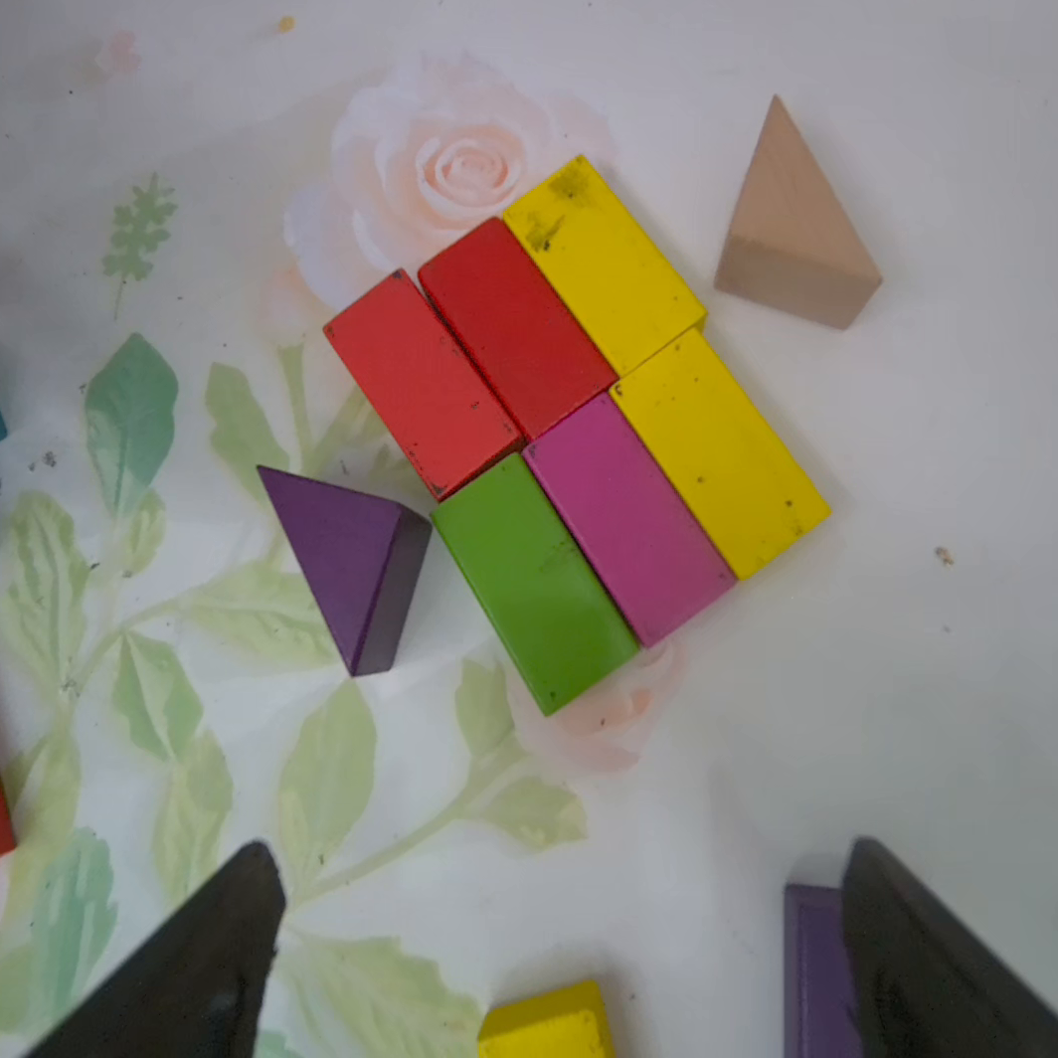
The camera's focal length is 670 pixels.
Next: overall length of the yellow block near (617, 284). (in mm) Use a full sentence.
The estimate for the length of the yellow block near (617, 284) is 57 mm.
narrower than 41 mm, the yellow block near (617, 284)? (yes/no)
yes
Tell me how far into the scene the purple triangle near (359, 538) sits, measured from the camera. (in mm) Use a full sentence.
The purple triangle near (359, 538) is at a depth of 166 mm.
Tell me the distance from the viewpoint to the yellow block near (617, 284). (in mm) Use a full sentence.
Looking through the camera, the yellow block near (617, 284) is about 188 mm away.
